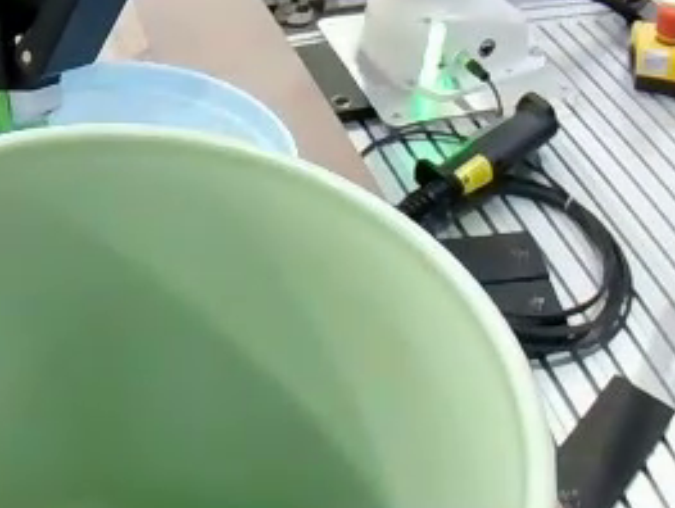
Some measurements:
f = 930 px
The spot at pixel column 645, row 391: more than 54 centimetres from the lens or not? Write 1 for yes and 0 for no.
1

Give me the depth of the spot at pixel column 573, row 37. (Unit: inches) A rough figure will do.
45

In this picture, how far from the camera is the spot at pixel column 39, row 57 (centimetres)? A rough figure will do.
28

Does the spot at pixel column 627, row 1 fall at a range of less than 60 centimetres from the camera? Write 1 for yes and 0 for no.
0

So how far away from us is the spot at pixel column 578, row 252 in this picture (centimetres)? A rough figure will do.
86

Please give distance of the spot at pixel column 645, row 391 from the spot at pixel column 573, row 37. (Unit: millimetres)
567

